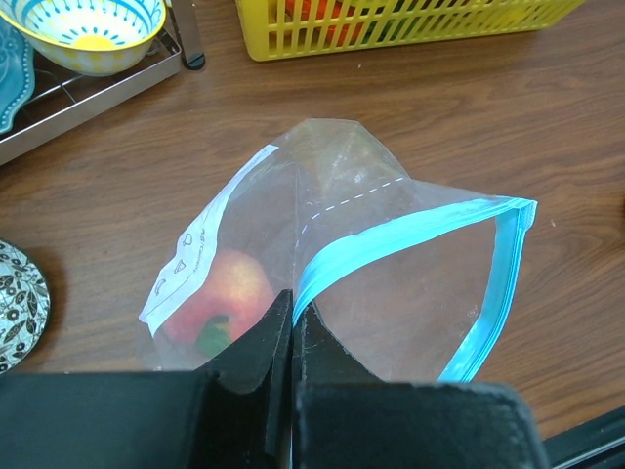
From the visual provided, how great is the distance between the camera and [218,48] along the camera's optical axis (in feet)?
1.313

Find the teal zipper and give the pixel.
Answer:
[410,232]

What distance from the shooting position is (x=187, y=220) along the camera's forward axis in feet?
1.188

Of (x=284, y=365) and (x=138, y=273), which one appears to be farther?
(x=138, y=273)

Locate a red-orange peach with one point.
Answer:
[223,294]

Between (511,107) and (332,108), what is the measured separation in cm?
21.9

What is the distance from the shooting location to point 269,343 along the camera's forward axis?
95mm

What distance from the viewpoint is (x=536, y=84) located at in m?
0.463

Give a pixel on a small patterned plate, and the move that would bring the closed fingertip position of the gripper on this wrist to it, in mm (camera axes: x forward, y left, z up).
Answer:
(15, 304), offset (171, 250, -32)

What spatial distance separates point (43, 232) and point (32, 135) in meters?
0.085

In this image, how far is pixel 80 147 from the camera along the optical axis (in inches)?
14.06

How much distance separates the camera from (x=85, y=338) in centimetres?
32.8

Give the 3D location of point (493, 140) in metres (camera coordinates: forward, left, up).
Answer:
(0.437, -0.202, 0.112)

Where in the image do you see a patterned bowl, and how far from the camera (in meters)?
(83, 29), 0.336 meters

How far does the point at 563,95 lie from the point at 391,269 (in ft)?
1.056

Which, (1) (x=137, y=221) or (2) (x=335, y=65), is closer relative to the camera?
(1) (x=137, y=221)

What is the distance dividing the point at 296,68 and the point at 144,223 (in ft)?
0.743

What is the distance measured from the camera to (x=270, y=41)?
1.199 feet

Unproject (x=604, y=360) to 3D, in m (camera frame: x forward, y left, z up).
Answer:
(0.408, -0.309, -0.133)

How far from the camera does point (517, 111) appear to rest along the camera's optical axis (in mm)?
450

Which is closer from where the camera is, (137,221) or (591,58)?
(137,221)
